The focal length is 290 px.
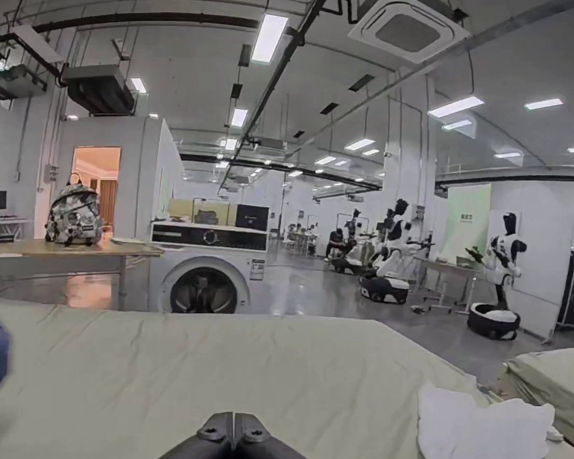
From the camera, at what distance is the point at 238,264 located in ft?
4.72

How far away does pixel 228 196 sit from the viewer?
796.6cm

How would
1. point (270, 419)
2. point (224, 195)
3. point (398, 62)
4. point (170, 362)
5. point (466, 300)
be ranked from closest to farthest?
point (270, 419) → point (170, 362) → point (466, 300) → point (398, 62) → point (224, 195)

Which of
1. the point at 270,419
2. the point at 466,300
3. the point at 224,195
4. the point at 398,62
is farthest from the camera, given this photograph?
the point at 224,195

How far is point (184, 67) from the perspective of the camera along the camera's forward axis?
6963 millimetres

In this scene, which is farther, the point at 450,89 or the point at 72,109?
the point at 450,89

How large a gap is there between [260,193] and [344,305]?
16.117 feet

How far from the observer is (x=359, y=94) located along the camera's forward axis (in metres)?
8.34

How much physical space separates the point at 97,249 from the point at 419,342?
2917 millimetres

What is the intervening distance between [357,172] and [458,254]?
463.7 centimetres

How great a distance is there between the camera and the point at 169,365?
0.52 meters

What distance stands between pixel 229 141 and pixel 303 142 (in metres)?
2.18

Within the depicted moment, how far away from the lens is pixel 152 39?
5.50 metres

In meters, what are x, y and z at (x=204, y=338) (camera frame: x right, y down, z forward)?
(-0.209, 0.279, 0.692)

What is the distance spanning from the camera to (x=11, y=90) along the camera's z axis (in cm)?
360.6

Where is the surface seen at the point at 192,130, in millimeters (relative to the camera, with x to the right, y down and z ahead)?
(-2528, -2879, 7831)

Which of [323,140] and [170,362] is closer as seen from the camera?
[170,362]

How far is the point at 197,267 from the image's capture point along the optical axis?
4.561ft

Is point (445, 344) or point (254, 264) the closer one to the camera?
point (254, 264)

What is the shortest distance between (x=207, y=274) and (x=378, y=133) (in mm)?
7574

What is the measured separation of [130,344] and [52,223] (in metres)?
0.89

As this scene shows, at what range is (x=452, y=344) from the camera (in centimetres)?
272.0

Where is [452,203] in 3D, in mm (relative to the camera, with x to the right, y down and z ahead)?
(3104, -594, 5047)
